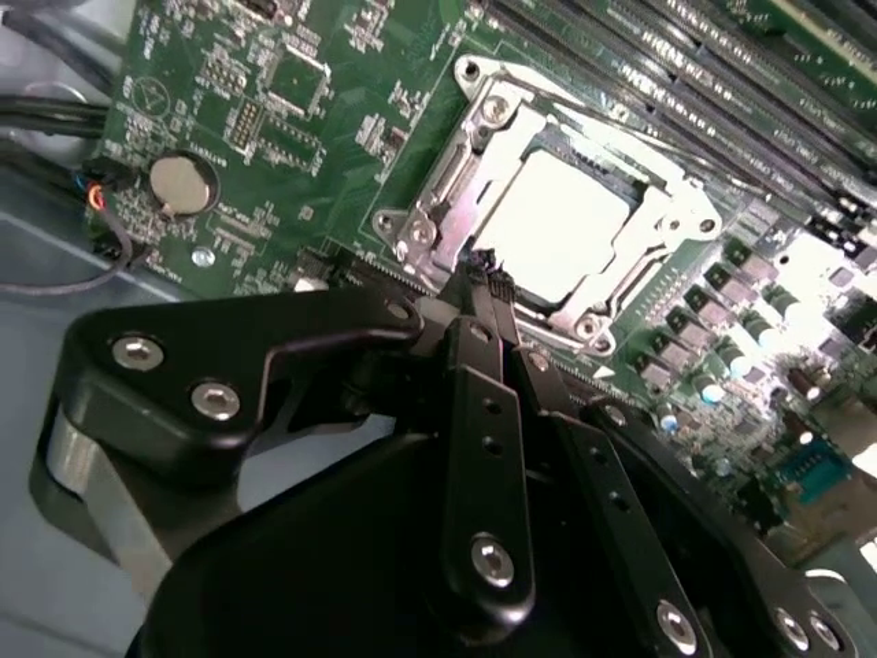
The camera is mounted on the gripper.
1. open gripper how much for the cpu? Say it as you would aloud.
Four centimetres.
2. please estimate depth for the cpu
Say it as you would aloud.
Eighteen centimetres.
